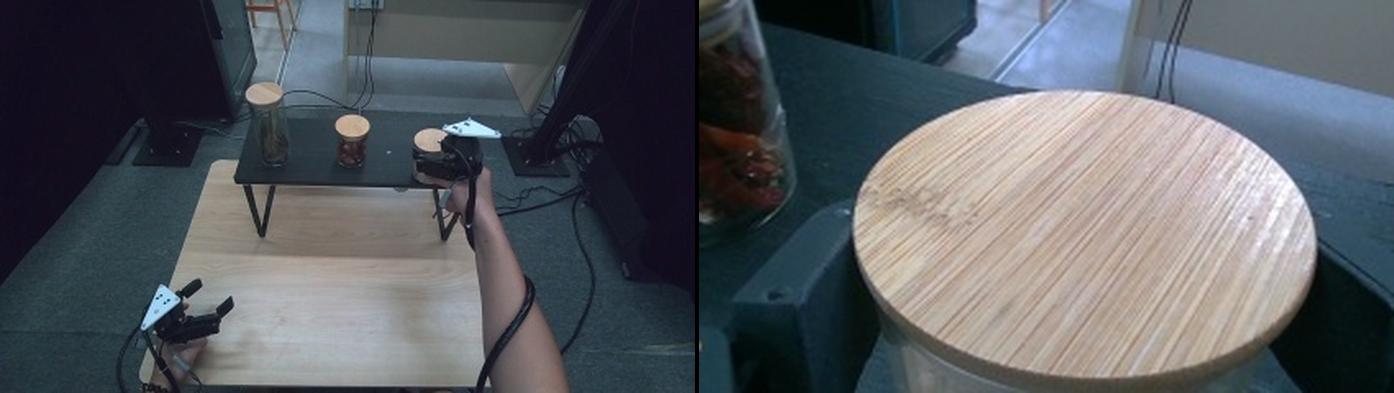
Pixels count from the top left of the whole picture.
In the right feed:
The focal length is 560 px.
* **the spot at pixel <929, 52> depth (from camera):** 1.8 m
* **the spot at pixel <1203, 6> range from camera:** 1.3 m
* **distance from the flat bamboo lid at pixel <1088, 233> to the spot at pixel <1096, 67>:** 2.0 m
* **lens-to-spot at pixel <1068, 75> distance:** 2.0 m
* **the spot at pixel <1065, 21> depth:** 2.3 m
